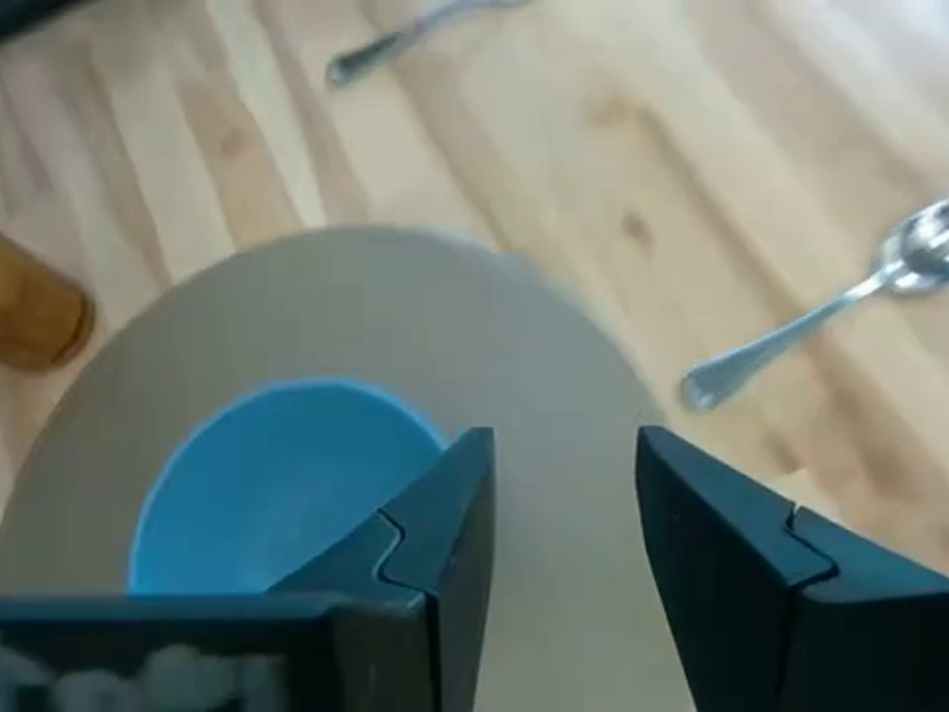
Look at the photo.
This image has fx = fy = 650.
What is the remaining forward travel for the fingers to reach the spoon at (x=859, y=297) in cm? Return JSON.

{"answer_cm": 23.1}

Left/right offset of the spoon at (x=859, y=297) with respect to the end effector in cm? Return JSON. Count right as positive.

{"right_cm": 16.8}

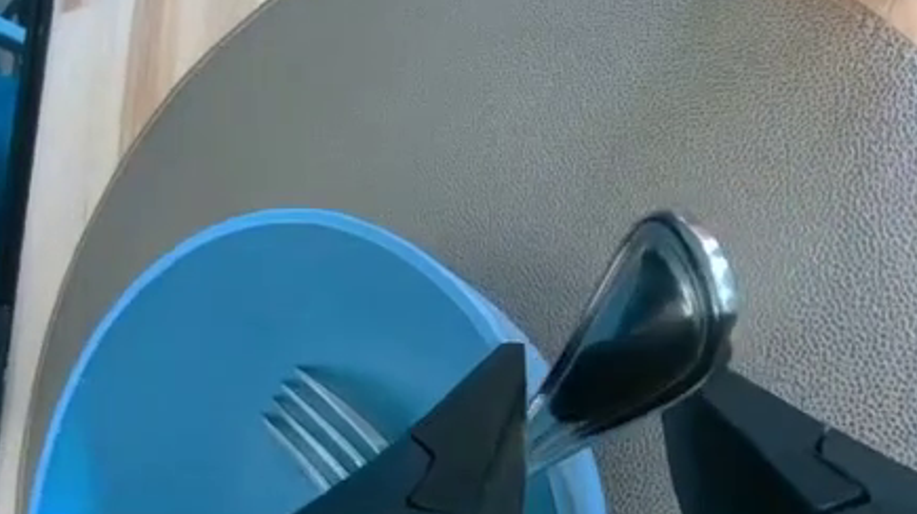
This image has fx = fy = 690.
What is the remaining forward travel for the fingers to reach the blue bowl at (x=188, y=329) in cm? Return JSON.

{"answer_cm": 6.4}

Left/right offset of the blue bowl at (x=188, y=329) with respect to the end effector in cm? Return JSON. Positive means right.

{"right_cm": -10.2}

